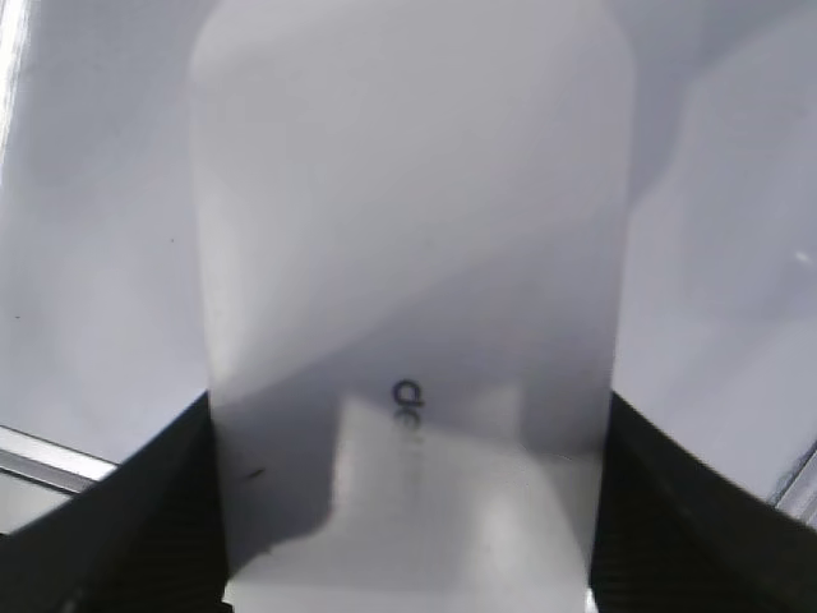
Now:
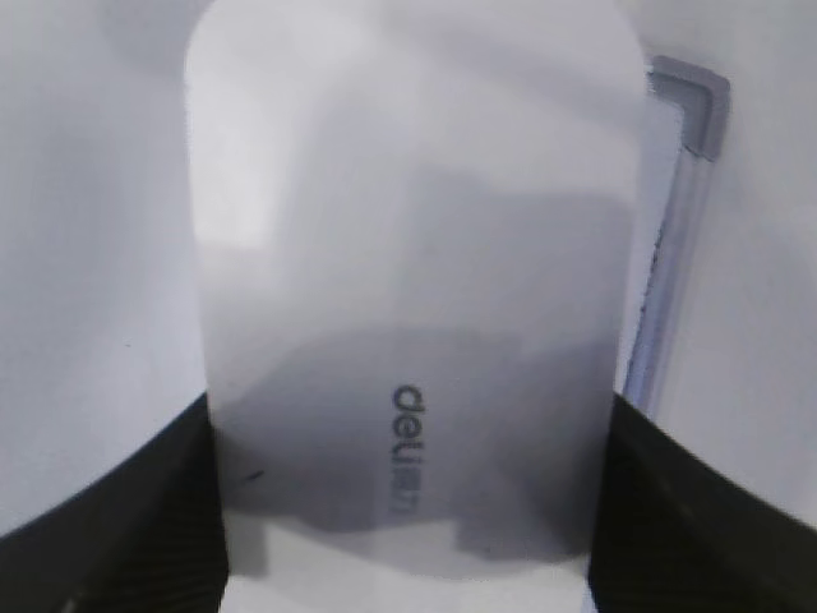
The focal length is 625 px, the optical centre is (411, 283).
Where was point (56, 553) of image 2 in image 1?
on the gripper
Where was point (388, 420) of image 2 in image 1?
moved
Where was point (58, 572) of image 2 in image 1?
on the gripper
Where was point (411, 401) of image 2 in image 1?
moved
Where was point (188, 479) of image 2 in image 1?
on the gripper
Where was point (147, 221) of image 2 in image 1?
out of view
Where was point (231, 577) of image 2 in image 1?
moved
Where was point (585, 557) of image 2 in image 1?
moved
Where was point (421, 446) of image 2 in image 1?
moved
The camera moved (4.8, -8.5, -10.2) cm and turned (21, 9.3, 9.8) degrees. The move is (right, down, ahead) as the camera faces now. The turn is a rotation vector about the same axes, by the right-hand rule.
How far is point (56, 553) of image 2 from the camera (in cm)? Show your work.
Match in image 1: it moves with the camera, so can't triangulate
Depth by eye ≈ 6.7 cm
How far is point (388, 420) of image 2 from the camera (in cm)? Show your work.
Match in image 1: it moved, so can't triangulate
Depth by eye ≈ 9.2 cm
